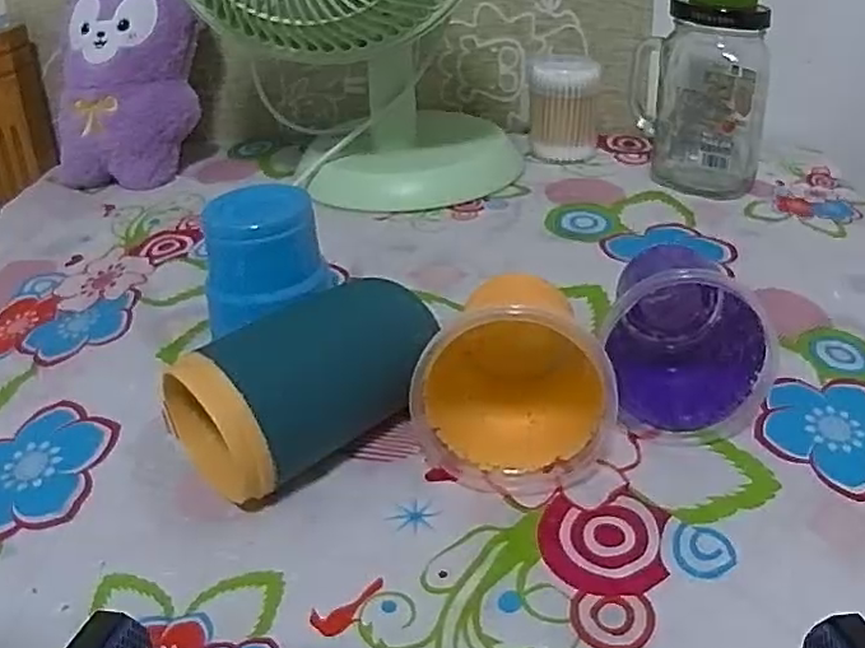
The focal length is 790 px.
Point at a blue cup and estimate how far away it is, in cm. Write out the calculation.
Pixel: (265, 259)
Edge pixels: (208, 269), (316, 235)
Size in the image = sqrt((316 - 208)^2 + (269 - 235)^2) = 113 px
Real size ≈ 5.2 cm
Distance from the camera = focal length * real size / size in the image = 790 * 5.2 / 113 = 36.4 cm
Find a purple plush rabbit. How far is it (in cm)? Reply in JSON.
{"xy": [131, 103], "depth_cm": 55.3}
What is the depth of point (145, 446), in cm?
33.6
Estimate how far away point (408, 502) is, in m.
0.307
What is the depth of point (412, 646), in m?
0.254
